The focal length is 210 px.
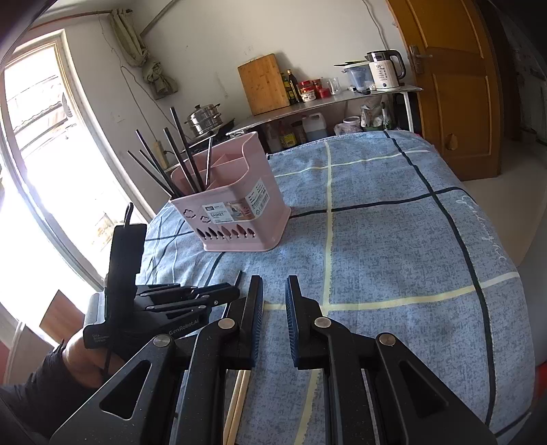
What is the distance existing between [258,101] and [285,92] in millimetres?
223

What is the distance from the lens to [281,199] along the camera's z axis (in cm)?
32.7

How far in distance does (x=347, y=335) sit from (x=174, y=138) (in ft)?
6.263

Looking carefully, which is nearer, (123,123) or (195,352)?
(195,352)

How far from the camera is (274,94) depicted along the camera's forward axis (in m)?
1.303

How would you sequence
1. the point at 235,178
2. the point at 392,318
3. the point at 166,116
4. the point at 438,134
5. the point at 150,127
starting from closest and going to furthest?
the point at 392,318 < the point at 235,178 < the point at 438,134 < the point at 150,127 < the point at 166,116

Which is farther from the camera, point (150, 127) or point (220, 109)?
point (220, 109)

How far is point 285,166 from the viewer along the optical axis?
488 millimetres

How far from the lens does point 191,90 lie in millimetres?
1417

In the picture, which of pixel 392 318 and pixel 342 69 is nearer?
pixel 392 318

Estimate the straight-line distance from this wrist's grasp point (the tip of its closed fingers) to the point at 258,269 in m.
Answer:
0.142

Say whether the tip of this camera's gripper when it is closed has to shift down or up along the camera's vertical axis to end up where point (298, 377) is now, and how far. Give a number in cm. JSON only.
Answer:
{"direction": "down", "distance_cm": 9.1}

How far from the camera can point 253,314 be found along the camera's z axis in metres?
0.088

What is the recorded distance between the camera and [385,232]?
0.750ft

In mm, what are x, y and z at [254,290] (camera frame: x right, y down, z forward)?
(-9, 32, 107)

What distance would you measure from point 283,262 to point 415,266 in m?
0.157

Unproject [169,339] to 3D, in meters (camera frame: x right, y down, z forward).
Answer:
(-0.039, 0.042, 0.066)

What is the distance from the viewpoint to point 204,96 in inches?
57.10

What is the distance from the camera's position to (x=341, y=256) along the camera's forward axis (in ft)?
0.757

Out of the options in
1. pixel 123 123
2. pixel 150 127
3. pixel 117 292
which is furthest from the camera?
pixel 150 127

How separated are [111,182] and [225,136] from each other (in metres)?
0.920

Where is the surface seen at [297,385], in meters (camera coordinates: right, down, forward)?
(0.022, 0.134, 0.143)

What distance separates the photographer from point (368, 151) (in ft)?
1.328

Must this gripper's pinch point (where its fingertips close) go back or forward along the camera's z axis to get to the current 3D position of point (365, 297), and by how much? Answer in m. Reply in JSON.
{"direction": "forward", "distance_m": 0.053}

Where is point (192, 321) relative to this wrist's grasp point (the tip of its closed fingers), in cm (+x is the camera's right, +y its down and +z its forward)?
(-7.2, 4.5, 3.5)

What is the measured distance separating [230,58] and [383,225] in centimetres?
170.2

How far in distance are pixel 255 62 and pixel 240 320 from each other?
5.516 feet
